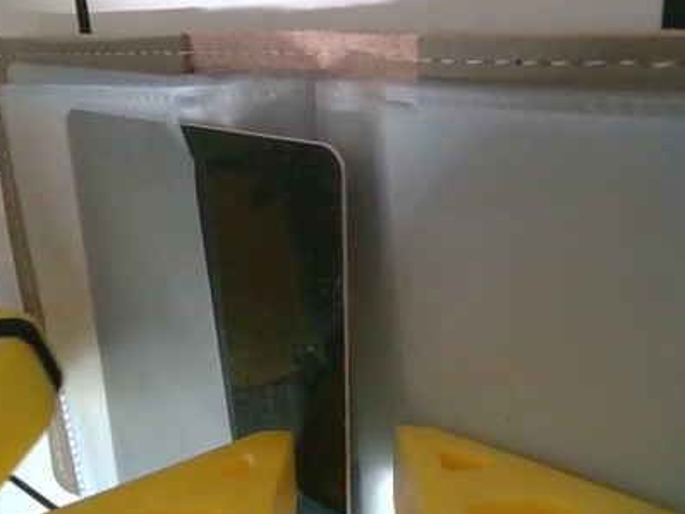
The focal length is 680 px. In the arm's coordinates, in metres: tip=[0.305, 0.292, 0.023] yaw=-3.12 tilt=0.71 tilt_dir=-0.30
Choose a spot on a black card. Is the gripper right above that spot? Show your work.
Black card: pixel (272, 310)
Going straight down, the gripper lands at: (345, 464)
Gap right in the picture ≈ -0.009 m
Gap up in the picture ≈ 0.022 m
Picture right, in the arm's axes = (cos(yaw), sin(yaw)) = (cos(-3.12), sin(-3.12)) = (-1.000, -0.022)
Picture up, in the arm's axes = (-sin(yaw), cos(yaw)) = (0.022, -1.000)
Move = gap right × picture right + gap up × picture up = -0.009 × (-1.000, -0.022) + 0.022 × (0.022, -1.000) = (0.009, -0.022) m
Goal = tip + move = (0.305, 0.292) + (0.009, -0.022) = (0.314, 0.270) m
Distance to move = √(0.009² + (-0.022)²) = 0.024 m
Lined up (within 0.02 m)? 0.024 ≥ 0.02, so no
